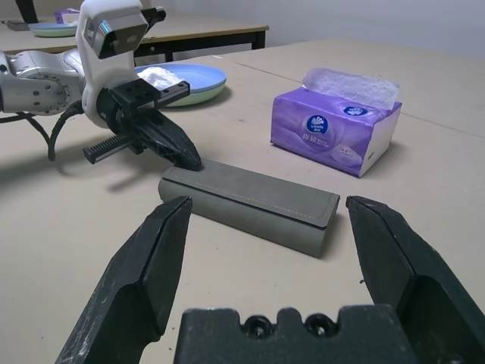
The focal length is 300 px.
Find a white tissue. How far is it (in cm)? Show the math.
Location: (376, 92)
Opposite edges: (306, 75), (396, 98)
Span in pixels = √((396 − 306)² + (98 − 75)²) = 93 px
Physical span ≈ 10.6 cm
Distance = focal length × physical span / span in pixels = 300 × 10.6 / 93 = 34.2 cm
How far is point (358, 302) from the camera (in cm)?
19.5
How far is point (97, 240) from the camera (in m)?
0.24
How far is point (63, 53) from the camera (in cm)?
32.0
